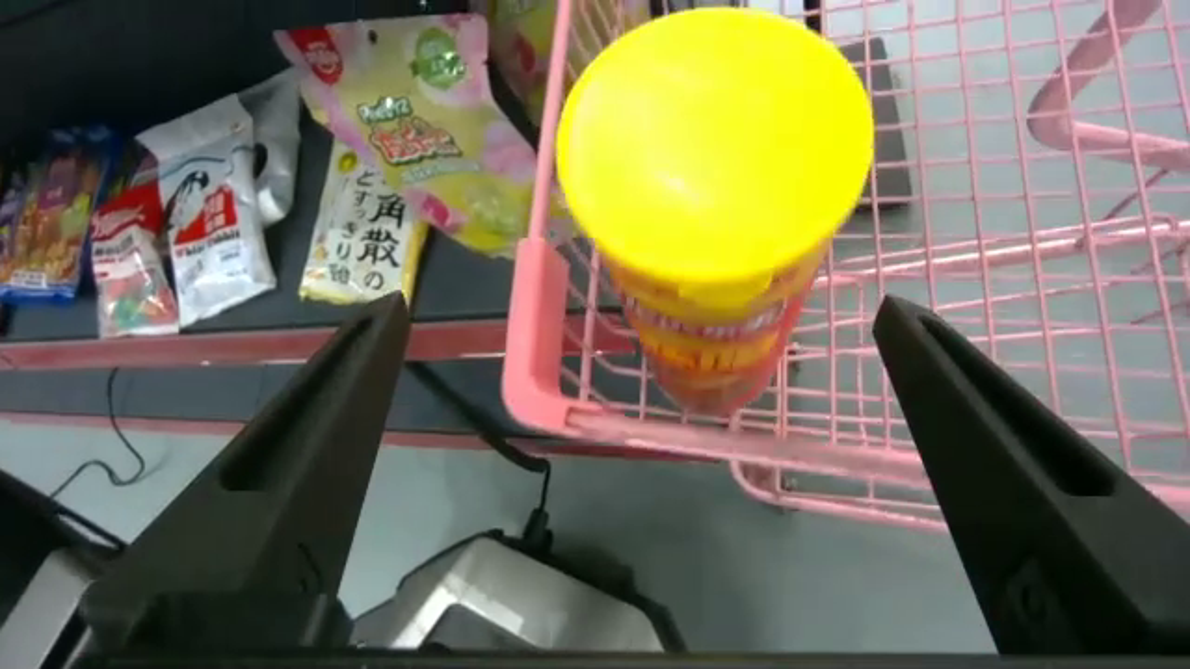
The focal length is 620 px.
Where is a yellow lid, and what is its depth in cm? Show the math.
Pixel: (716, 132)
Opposite edges: (607, 253), (821, 39)
Apparent size = √((821 - 607)² + (253 - 39)²) = 303 px
Physical size ≈ 6.9 cm
Distance from the camera = focal length × physical size / apparent size = 620 × 6.9 / 303 = 14.1 cm
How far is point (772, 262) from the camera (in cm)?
12.7
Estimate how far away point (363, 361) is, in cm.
10.4
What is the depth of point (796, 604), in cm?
84.9
